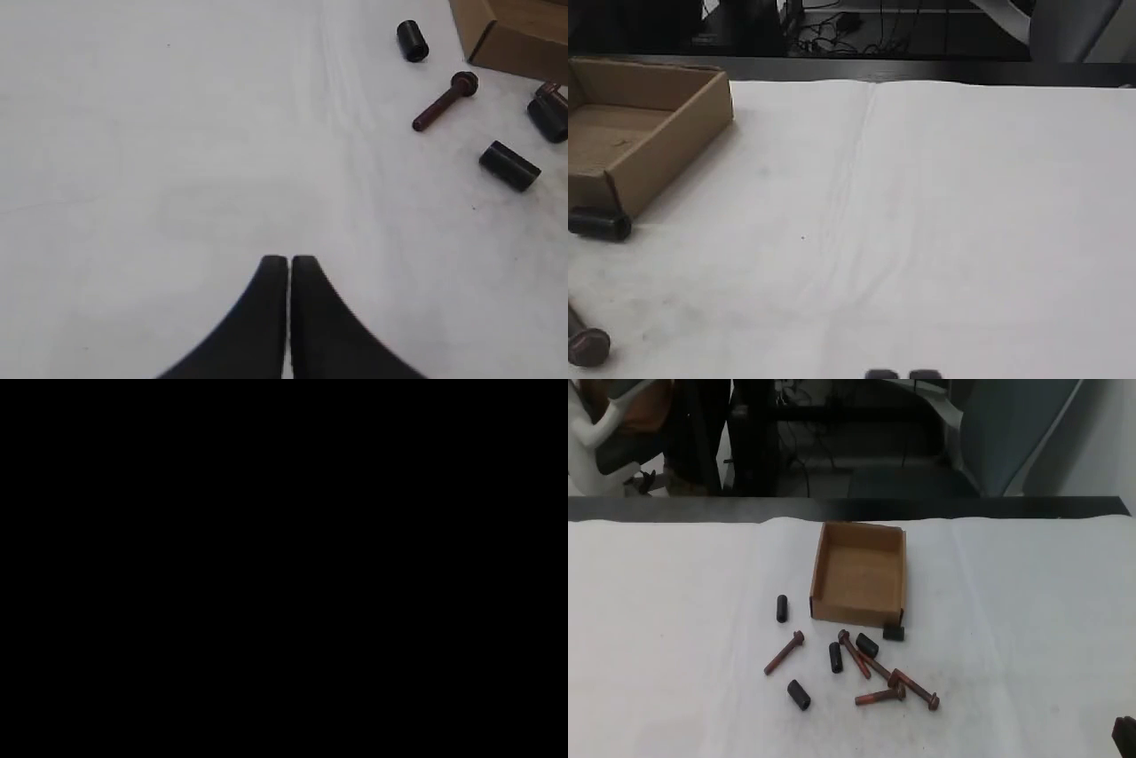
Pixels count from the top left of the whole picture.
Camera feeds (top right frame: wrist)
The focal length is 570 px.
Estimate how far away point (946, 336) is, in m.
0.299
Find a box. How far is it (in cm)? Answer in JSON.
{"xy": [672, 123], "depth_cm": 39.9}
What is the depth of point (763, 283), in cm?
33.0
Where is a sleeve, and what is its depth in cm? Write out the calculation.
Location: (596, 223)
Opposite edges: (597, 239), (600, 209)
Size in the image = √((600 − 597)² + (239 − 209)²) = 30 px
Physical size ≈ 1.9 cm
Distance from the camera = focal length × physical size ÷ size in the image = 570 × 1.9 ÷ 30 = 36.1 cm
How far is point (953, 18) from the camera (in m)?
2.394
